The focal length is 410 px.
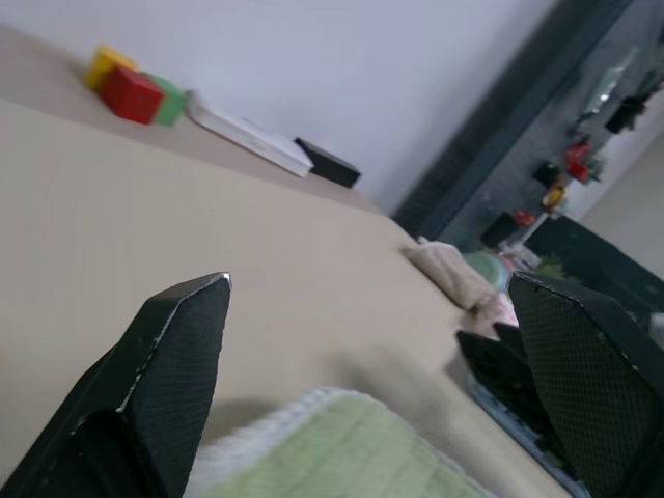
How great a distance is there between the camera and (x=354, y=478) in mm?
157

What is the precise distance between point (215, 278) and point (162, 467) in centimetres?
4.0

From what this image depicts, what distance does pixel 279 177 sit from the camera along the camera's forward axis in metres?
0.577

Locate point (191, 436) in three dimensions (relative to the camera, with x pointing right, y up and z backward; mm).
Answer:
(-26, -35, -76)

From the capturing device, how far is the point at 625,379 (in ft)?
0.205

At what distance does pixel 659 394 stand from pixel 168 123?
0.492m

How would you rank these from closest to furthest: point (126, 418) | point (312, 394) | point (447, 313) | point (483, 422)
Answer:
point (126, 418)
point (312, 394)
point (483, 422)
point (447, 313)

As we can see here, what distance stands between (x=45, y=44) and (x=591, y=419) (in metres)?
0.571

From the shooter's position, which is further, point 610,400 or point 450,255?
point 450,255

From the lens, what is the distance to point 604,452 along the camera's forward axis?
67mm

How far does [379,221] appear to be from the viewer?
29.39 inches

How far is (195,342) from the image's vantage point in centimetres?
8.0

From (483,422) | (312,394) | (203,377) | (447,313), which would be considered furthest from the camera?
(447,313)

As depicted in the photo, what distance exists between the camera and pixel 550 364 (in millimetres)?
83

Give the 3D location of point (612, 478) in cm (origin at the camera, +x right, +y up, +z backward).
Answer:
(4.6, -3.7, -6.6)

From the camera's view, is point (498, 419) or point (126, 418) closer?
point (126, 418)

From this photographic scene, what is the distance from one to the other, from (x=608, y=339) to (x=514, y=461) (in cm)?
30.3

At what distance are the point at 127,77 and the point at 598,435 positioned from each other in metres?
0.447

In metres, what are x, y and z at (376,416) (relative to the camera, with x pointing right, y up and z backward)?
(0.021, -0.078, -0.192)

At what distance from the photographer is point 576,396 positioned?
7.4 centimetres

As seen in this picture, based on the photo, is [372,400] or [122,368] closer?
[122,368]

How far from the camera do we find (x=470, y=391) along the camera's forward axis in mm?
370
